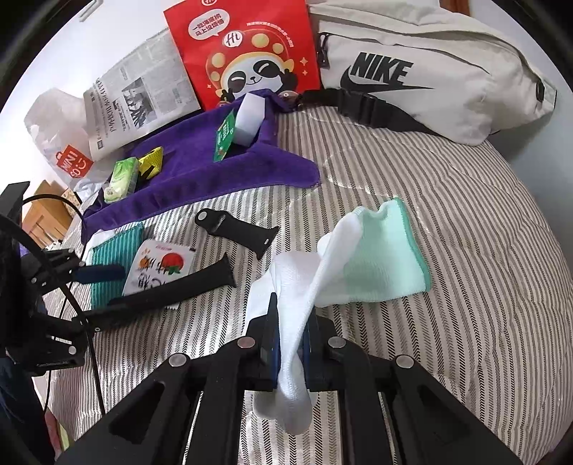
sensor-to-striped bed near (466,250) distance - 136 millimetres
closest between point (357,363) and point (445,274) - point (357,363)
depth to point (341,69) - 247 millimetres
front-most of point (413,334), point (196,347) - point (413,334)
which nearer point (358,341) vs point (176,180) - point (358,341)
